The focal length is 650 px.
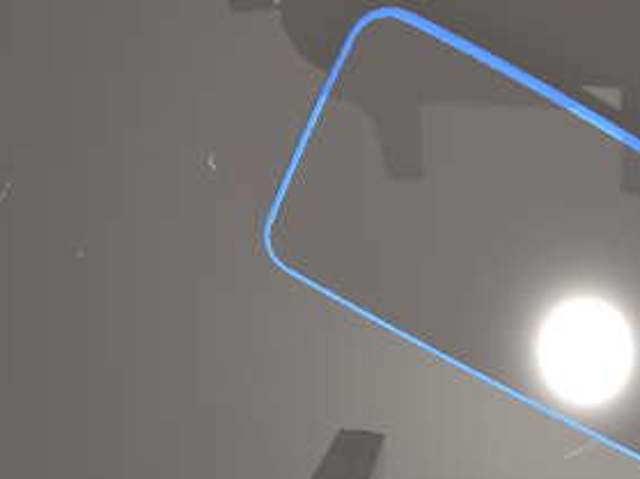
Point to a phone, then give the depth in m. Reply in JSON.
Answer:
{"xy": [556, 250], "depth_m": 0.136}

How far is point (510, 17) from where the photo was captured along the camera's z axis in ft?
0.437

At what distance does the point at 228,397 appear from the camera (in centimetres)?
19.3

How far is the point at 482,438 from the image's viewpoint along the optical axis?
0.167 m

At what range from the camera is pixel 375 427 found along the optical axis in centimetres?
17.8

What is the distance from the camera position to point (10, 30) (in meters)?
0.184
